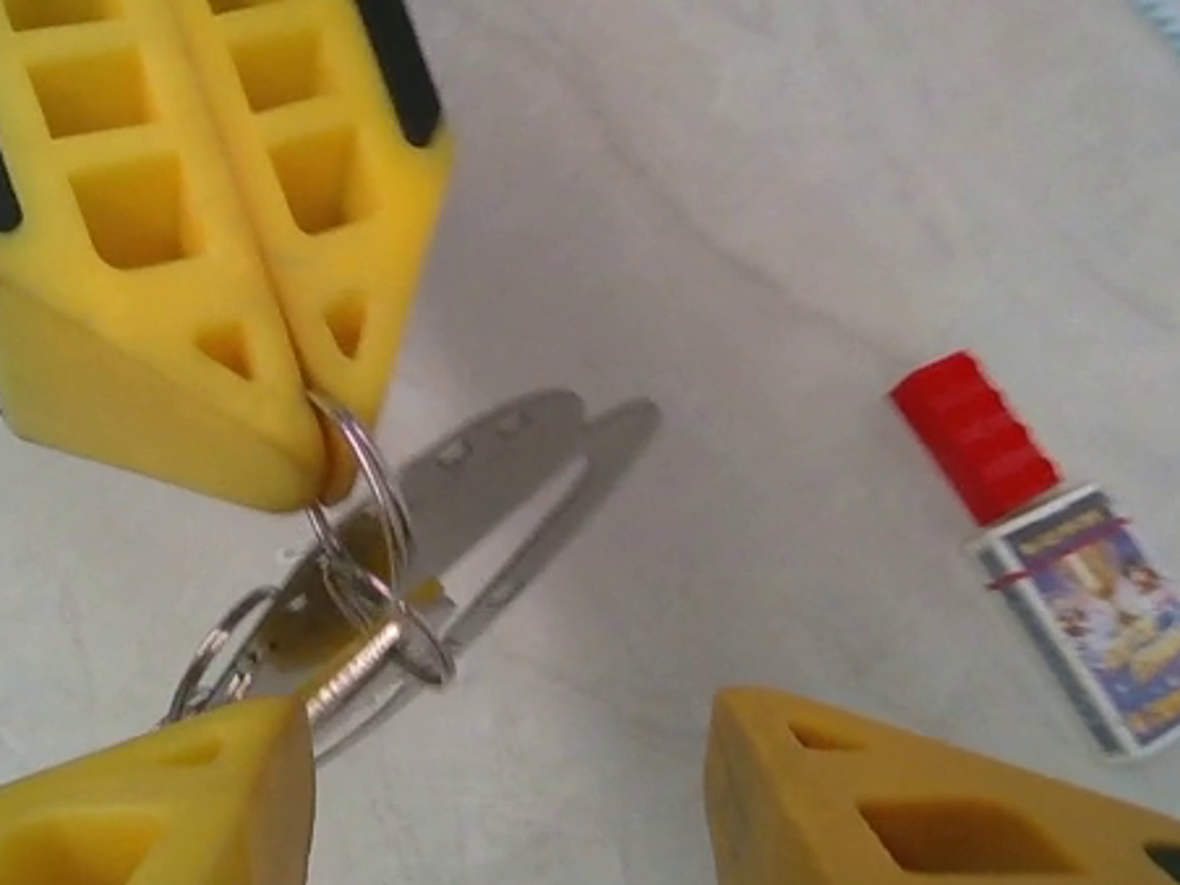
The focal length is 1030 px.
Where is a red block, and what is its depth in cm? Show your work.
Location: (988, 452)
Edge pixels: (927, 366), (1024, 505)
Apparent span = √((1024 − 927)² + (505 − 366)²) = 169 px
Physical span ≈ 6.3 cm
Distance = focal length × physical span / apparent span = 1030 × 6.3 / 169 = 38.4 cm
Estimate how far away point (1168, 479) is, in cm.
42.6
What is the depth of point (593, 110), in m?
0.471
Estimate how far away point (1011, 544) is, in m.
0.376
